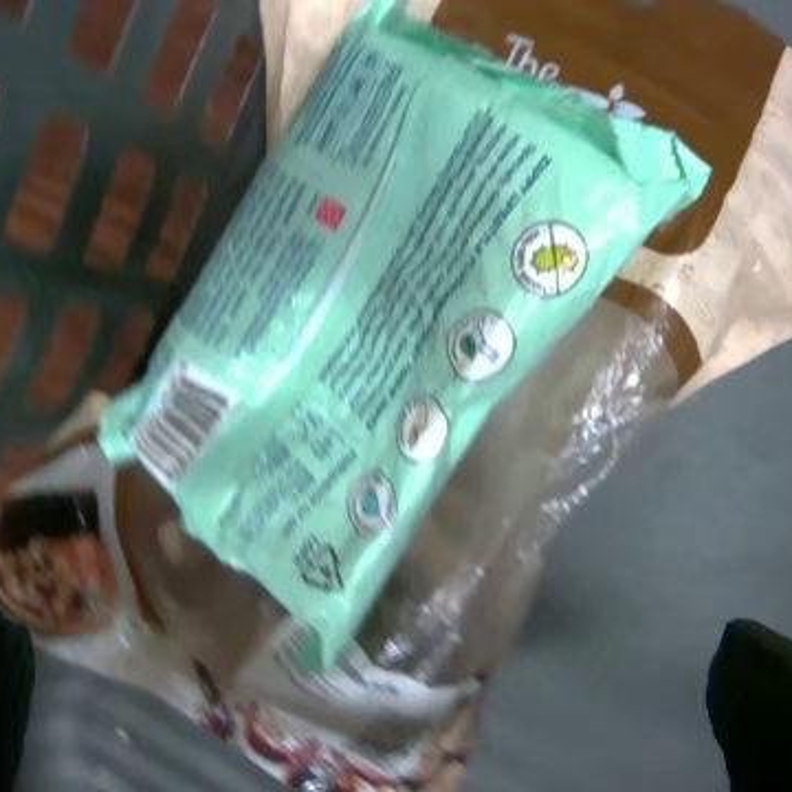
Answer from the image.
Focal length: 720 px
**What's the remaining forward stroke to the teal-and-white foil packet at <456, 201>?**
2.6 inches

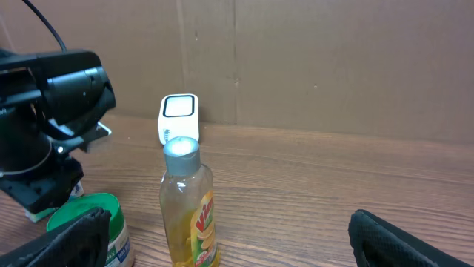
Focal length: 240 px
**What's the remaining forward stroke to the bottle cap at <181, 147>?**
4.3 inches

